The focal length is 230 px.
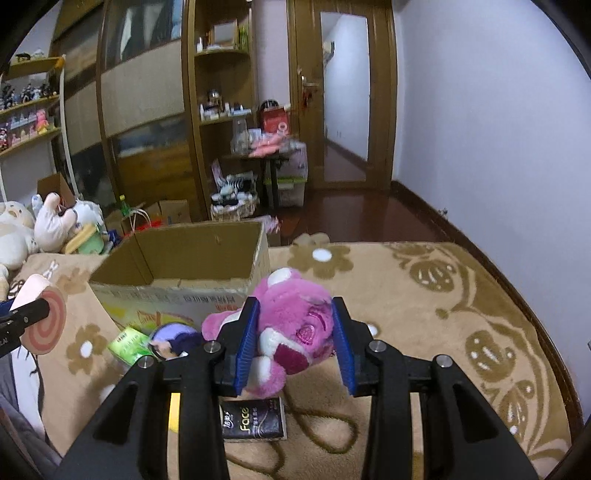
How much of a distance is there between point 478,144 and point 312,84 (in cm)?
128.6

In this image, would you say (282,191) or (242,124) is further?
(282,191)

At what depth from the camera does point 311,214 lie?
5.277 feet

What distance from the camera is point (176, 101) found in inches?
38.61

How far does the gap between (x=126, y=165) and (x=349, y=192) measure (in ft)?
6.046

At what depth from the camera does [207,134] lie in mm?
1194

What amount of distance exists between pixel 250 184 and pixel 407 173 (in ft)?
4.381

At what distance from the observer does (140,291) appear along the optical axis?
0.694ft

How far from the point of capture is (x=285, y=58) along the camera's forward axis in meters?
1.336

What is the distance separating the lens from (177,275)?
1.253ft

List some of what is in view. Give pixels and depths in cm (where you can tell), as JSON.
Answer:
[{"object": "pink swirl", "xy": [42, 325]}, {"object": "pink plush bear", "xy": [291, 325], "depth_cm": 10.1}]

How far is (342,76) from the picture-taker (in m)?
1.477

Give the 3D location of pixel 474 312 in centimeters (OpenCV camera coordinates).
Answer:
(28.9, 10.8, 26.9)

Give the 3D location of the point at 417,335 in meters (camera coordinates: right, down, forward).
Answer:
(0.164, 0.119, 0.255)

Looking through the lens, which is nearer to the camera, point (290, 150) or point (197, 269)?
point (197, 269)

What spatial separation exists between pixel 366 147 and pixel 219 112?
4.192ft

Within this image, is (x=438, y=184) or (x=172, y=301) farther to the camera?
(x=438, y=184)

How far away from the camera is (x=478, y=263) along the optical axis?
39.0 cm
